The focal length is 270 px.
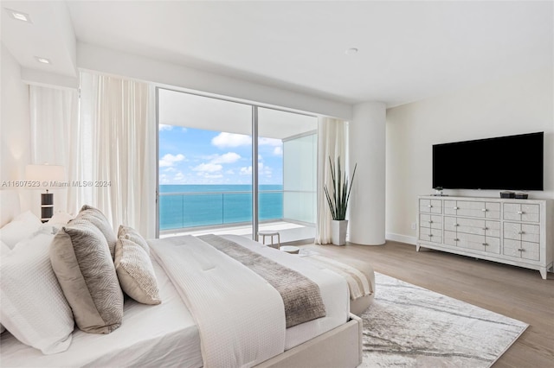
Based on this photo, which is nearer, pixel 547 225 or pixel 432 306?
pixel 432 306

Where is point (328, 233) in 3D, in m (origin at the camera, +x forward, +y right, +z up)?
(5.35, 1.01, -0.98)

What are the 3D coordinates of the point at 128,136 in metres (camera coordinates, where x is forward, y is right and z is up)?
(3.49, -1.91, 0.62)

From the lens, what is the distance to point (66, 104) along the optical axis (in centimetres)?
313

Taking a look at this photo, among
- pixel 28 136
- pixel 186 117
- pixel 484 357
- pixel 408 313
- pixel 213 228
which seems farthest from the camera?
pixel 213 228

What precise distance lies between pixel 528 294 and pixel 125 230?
3908 mm

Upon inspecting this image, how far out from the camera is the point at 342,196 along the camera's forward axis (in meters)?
5.38

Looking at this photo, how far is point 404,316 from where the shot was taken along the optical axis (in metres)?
2.33

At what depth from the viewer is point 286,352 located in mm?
1377

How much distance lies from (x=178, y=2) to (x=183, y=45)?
718mm

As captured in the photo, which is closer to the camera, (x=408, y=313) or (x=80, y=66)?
(x=408, y=313)

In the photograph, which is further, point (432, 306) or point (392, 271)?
point (392, 271)

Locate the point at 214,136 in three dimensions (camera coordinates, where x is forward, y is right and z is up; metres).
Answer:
(4.99, -1.15, 0.88)

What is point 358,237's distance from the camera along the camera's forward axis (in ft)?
17.5

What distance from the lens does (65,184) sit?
3070 mm

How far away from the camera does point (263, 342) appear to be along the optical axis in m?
1.30

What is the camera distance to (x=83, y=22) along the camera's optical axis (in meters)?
2.65

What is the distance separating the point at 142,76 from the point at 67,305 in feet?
9.72

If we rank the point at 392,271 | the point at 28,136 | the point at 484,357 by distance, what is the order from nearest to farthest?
the point at 484,357, the point at 28,136, the point at 392,271

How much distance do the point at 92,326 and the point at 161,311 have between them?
0.93 ft

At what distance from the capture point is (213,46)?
310 cm

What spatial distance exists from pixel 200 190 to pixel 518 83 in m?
5.43

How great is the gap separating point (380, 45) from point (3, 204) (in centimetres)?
376
